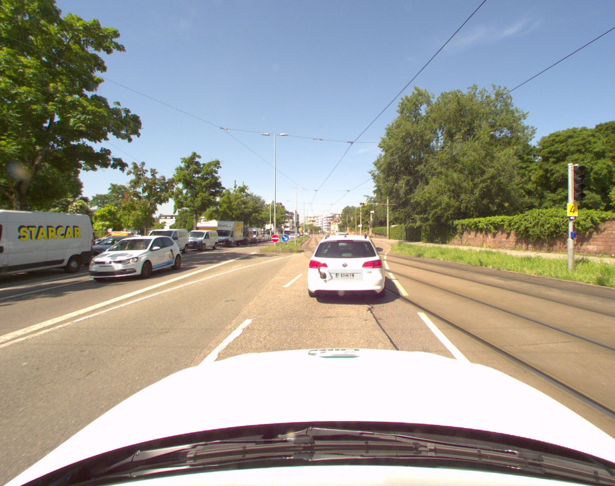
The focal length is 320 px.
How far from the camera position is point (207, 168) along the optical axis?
3558 centimetres

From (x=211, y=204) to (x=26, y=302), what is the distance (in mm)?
27936

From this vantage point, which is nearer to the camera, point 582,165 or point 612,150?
point 582,165

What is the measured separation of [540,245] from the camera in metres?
19.0

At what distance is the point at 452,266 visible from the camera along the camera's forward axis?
12.8m

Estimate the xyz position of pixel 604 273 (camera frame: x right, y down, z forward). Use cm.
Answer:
(856, 85, 851)

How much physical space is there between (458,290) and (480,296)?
0.91 meters

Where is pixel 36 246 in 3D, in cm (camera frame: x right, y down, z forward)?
(-976, 8, 1220)

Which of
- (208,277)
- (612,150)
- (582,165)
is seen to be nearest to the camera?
(208,277)

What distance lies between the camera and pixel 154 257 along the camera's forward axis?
11.7 m

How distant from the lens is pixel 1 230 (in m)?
11.1

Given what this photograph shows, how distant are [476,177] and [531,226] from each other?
12.2 meters

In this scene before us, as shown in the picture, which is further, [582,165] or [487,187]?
[582,165]

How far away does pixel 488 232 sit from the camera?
25.2m

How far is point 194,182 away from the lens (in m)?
35.0

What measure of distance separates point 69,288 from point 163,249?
3.28 meters

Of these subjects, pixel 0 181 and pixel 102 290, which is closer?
pixel 102 290

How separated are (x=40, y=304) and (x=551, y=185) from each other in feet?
267

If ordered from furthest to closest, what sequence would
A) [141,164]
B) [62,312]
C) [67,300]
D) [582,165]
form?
[582,165]
[141,164]
[67,300]
[62,312]

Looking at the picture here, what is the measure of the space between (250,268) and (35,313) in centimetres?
726

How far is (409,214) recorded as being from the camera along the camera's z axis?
42.3 m

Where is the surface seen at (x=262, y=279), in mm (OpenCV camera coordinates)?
(-1388, 1134, 10291)

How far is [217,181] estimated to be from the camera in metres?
35.4
